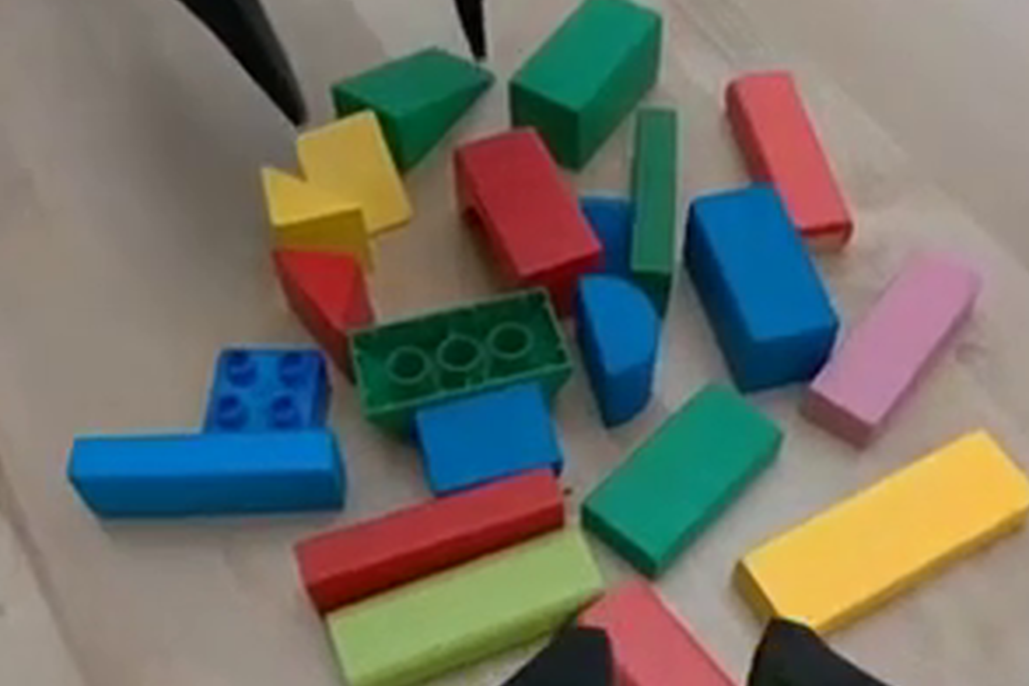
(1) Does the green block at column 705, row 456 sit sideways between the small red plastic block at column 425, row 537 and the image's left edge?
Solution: no
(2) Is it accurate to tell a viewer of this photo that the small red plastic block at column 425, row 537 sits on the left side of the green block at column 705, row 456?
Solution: yes
